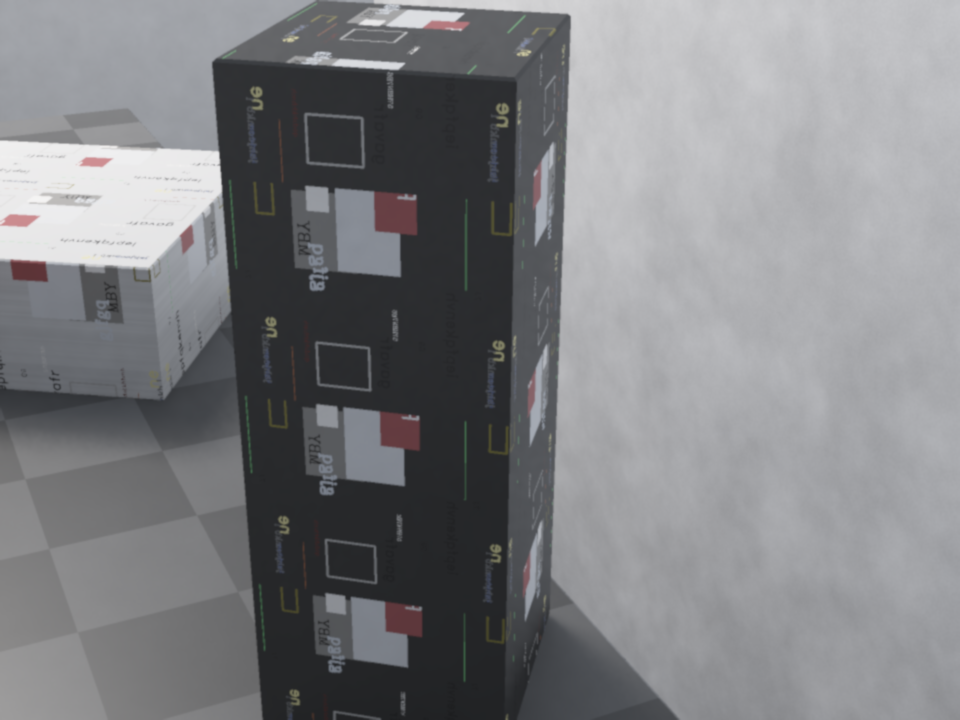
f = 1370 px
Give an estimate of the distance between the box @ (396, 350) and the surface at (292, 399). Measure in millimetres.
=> 33
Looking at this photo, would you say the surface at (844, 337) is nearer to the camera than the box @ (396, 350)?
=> no
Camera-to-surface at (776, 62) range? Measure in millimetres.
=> 633
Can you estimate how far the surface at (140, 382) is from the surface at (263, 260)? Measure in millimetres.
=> 268
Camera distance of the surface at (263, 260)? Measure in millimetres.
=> 339
